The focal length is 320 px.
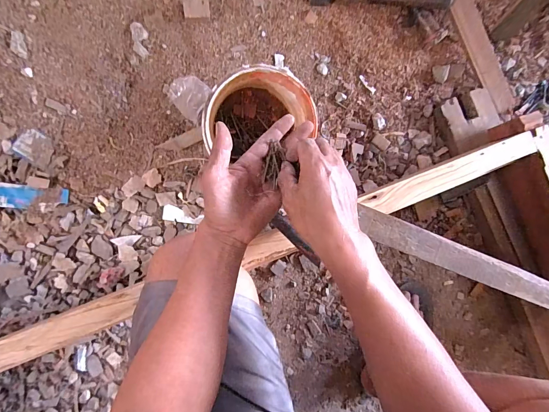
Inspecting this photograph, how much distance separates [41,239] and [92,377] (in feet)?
1.01

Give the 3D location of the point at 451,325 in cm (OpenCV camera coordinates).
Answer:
(42.8, 28.9, 76.2)

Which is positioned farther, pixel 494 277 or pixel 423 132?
pixel 423 132

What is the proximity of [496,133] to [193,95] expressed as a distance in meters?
0.67

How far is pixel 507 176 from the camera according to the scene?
2.288 ft

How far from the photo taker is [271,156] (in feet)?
1.35

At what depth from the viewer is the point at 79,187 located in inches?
26.43

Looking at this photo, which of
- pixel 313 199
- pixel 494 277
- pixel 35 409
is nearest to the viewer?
pixel 313 199

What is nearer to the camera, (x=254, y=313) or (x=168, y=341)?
(x=168, y=341)

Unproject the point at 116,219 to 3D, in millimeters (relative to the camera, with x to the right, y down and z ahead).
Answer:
(-330, 28, 681)

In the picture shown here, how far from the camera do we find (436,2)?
2.254ft

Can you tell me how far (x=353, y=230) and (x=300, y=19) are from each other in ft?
1.84

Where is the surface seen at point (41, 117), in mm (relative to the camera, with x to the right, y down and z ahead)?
(-472, -180, 662)

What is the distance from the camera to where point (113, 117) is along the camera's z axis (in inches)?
26.92

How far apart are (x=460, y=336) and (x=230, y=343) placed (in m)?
0.63

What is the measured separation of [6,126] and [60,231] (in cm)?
23.1

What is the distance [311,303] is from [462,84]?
0.64 meters

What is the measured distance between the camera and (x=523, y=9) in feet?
2.38

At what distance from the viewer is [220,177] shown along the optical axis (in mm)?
365

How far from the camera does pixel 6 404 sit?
66.7 centimetres

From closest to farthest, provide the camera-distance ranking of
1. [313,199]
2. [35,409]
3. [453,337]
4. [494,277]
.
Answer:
[313,199] < [494,277] < [35,409] < [453,337]

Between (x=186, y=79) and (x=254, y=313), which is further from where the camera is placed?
(x=186, y=79)

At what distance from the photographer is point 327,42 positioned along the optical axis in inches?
28.30
